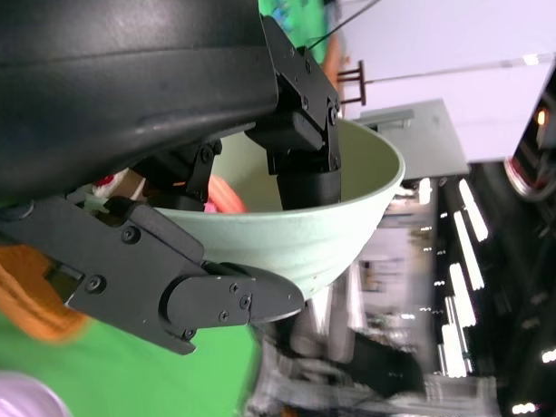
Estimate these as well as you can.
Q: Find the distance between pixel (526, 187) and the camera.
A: 370.2 centimeters
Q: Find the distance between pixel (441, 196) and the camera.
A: 500.0 centimeters
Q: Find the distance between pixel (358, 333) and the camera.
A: 197.3 centimeters
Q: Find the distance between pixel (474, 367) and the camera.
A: 448.9 centimeters
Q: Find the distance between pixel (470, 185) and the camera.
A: 487.2 centimeters
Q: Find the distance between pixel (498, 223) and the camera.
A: 430.2 centimeters
